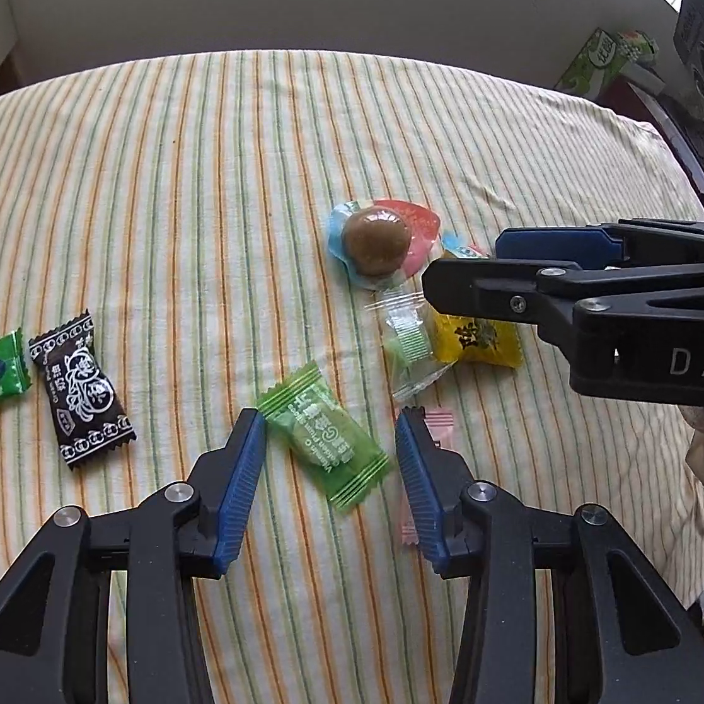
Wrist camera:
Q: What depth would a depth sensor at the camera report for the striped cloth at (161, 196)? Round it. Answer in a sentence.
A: The camera is separated from the striped cloth at (161, 196) by 6 inches.
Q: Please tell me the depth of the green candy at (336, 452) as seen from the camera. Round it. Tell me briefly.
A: The depth at the green candy at (336, 452) is 5 inches.
